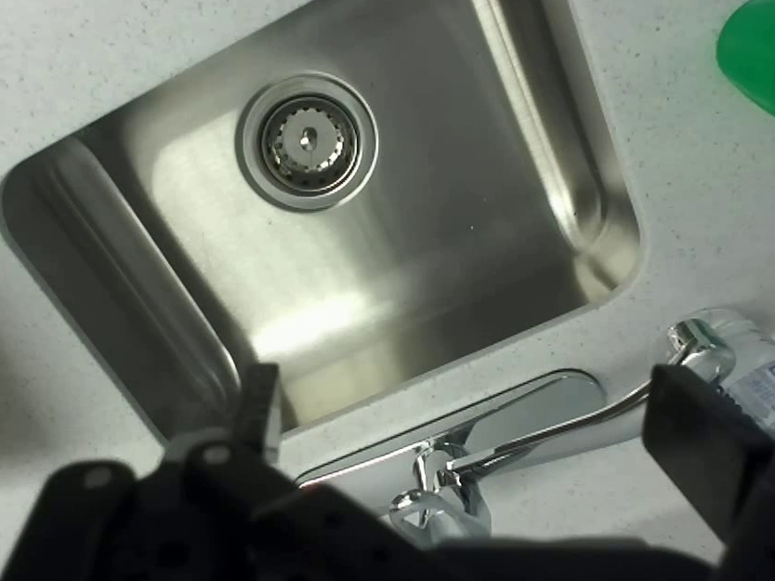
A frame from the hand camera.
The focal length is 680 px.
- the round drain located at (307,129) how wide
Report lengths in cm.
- Measured across, the round drain located at (307,129) comes to 11.9cm.
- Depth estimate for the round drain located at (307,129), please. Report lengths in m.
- From the viewpoint of this photo, the round drain located at (307,129) is 0.587m away.
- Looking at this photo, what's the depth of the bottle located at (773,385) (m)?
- Looking through the camera, the bottle located at (773,385) is about 0.411m away.
